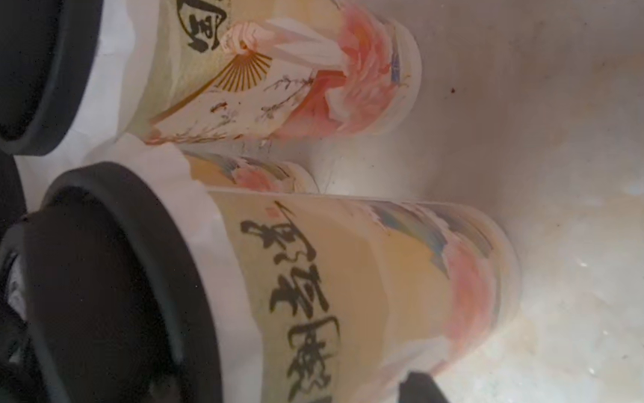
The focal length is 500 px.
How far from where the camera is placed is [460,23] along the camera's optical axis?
8.89 inches

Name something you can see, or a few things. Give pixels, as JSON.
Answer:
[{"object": "printed cup wall", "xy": [344, 314]}]

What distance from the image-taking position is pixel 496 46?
0.22 meters

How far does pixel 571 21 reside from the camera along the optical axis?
19.7cm

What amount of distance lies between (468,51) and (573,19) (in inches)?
1.70

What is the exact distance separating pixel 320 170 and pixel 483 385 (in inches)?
4.93

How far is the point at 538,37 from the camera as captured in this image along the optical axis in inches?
8.06

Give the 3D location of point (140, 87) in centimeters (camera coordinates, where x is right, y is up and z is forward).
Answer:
(-5.2, 3.1, 13.9)

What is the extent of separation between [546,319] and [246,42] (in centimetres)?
15.5

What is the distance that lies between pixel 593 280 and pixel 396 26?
134mm

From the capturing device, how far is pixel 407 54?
0.24 meters

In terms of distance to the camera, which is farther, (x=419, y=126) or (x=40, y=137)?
(x=419, y=126)

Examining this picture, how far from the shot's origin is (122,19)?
0.416 feet

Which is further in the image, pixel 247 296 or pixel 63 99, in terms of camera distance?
pixel 63 99

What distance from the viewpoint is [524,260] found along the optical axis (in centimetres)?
21.7

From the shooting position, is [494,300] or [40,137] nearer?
[40,137]

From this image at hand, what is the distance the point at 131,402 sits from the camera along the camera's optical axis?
8.9cm

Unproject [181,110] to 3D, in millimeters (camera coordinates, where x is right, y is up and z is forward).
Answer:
(-47, 29, 161)
